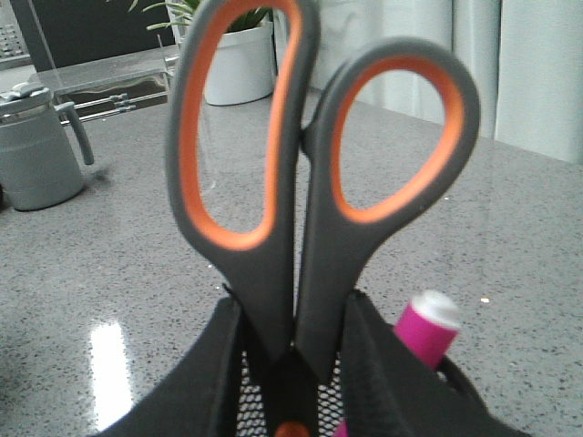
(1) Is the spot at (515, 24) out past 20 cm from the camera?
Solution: Yes
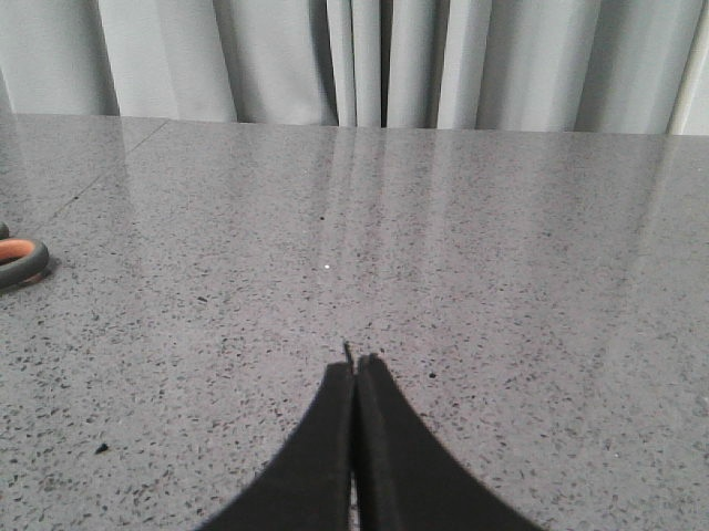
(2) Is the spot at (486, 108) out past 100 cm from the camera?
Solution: No
